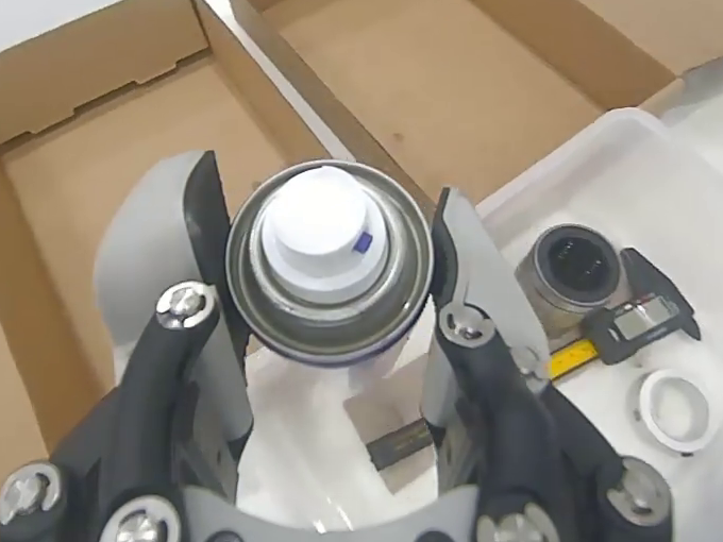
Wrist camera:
Across, is the spray can bigger than 0.11 m? Answer: no
From the camera's point of view, which is nearer: the spray can or the metal cylinder bearing? Tell me briefly. Answer: The spray can, by the look of it.
Please report the distance between the lens and the caliper. Tell me briefly. Answer: Maybe 0.324 m.
